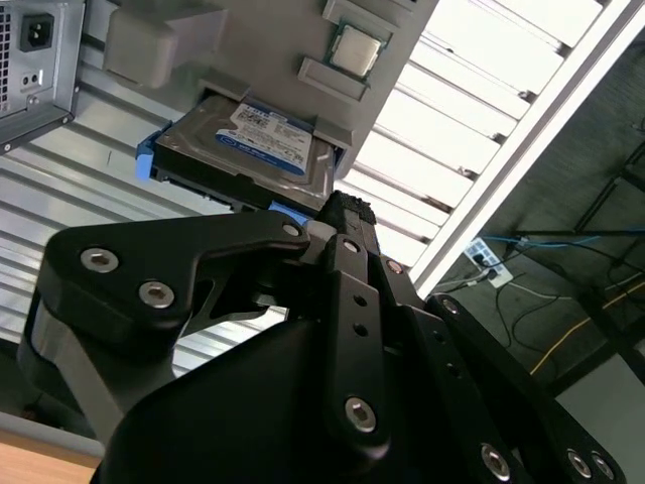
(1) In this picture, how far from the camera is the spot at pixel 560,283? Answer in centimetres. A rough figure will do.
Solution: 141 centimetres
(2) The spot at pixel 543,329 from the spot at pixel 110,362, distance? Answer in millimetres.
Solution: 1789 millimetres
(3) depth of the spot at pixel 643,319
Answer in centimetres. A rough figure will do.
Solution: 147 centimetres
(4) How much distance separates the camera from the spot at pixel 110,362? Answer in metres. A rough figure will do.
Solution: 0.07 metres
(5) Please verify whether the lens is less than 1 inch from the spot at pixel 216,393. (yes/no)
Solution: no
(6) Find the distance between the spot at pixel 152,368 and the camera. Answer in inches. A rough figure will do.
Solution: 3 inches
